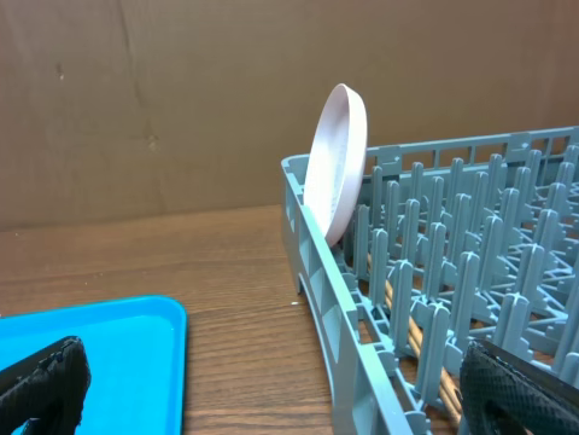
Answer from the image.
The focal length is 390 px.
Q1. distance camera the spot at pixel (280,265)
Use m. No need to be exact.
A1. It's 0.48 meters away.

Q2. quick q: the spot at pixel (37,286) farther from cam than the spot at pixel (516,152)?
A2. no

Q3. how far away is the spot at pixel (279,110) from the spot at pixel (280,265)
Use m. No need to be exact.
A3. Just about 0.24 meters.

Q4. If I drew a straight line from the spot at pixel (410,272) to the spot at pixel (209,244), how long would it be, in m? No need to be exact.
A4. Estimated: 0.31 meters.

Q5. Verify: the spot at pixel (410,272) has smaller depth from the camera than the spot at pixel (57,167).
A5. yes

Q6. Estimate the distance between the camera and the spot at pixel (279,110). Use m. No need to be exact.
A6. Approximately 0.58 meters.

